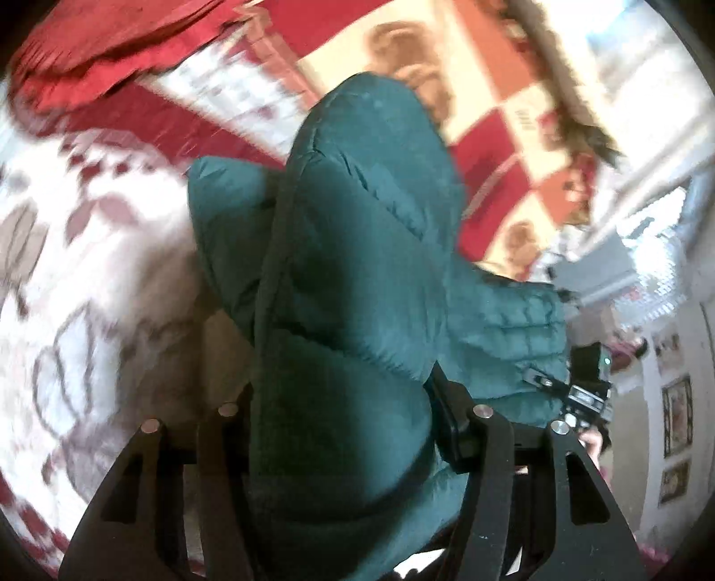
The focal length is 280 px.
6 cm: is the point at (118, 251) farther than that from the camera?

yes

What's the camera's distance to the point at (350, 259)? Answer in a sentence.

The point at (350, 259) sits about 8.6 cm away.

Estimate the true distance between the point at (350, 259) and the point at (570, 174). Answer in a sentence.

It comes to 80.7 cm.

What's the depth of the point at (299, 332) in this frame? Tell me briefly.

8.0 cm or so.

Is the point at (460, 111) or is the point at (570, 174) the farther one from the camera? Answer in a sentence.

The farther one is the point at (570, 174).

How far does the camera sit from the point at (279, 154)? Tell me briefly.

32.1 cm or so.

What distance separates the point at (430, 444) from the camera? Answer in a sentence.

It's about 8.4 cm away.

Quick check: how far is the point at (430, 444) from the point at (460, 111)? Tell me briefly.

approx 48.9 cm

